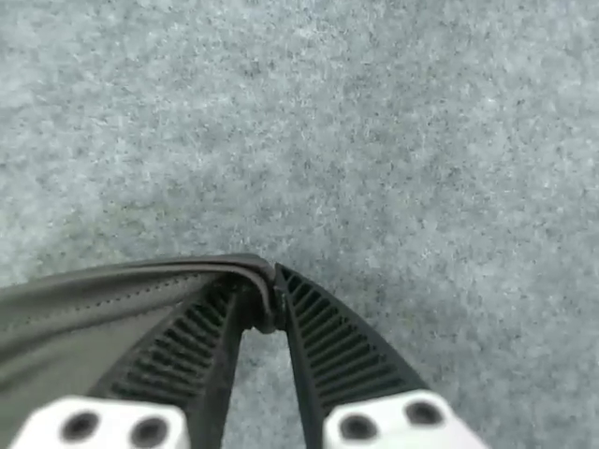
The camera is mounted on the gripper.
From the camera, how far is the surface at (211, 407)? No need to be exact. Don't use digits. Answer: eighty-nine millimetres
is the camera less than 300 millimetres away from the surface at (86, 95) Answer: yes
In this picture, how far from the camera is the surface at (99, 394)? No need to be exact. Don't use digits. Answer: eighty-one millimetres
